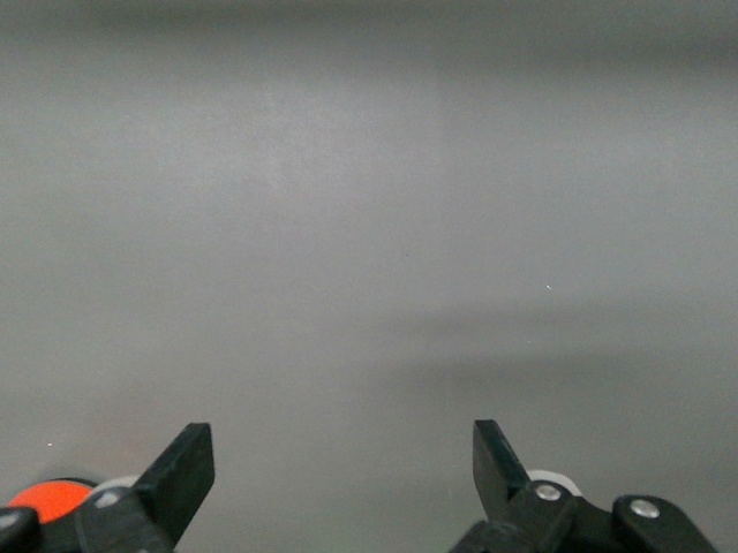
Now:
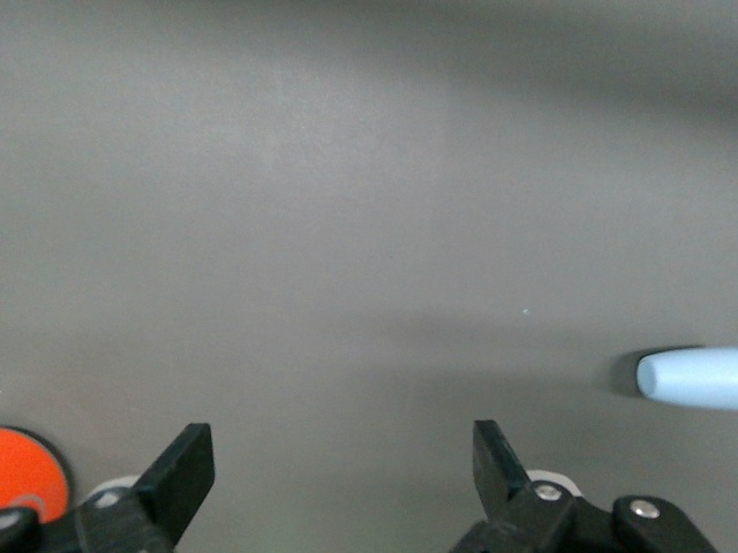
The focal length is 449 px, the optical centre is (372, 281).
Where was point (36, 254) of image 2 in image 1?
[65, 307]
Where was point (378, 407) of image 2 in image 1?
[418, 404]
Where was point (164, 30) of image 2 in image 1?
[154, 73]
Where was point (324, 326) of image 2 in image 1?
[353, 333]
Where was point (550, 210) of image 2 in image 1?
[557, 183]
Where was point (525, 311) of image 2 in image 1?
[548, 287]
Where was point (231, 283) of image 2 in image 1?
[256, 306]
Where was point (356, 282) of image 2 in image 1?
[378, 285]
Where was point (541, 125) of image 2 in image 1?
[534, 101]
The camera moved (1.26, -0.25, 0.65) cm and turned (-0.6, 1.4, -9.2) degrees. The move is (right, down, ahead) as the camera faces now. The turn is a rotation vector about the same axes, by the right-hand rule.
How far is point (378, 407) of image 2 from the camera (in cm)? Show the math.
Same point in image 1: (418, 404)
Lens distortion: small
Corrected for the turn = (418, 404) rotated by (0.6, -1.4, 9.2) degrees = (387, 404)
Parallax in x = 387 - 378 = 9 px, too small to triangulate
Depth ≈ 60.7 cm
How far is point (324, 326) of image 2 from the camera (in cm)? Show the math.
Same point in image 1: (353, 333)
Lens distortion: small
Corrected for the turn = (353, 333) rotated by (0.6, -1.4, 9.2) degrees = (334, 324)
Parallax in x = 334 - 324 = 10 px
Pixels from centre = 334 - 372 = -38 px
Depth = (focal length × move right - pixels from centre × move ahead) / parallax = (449 × 1.26 - (-38) × 0.65) / 10 = (565.74 - (-24.7)) / 10 = 590.44 / 10 = 59.0 cm
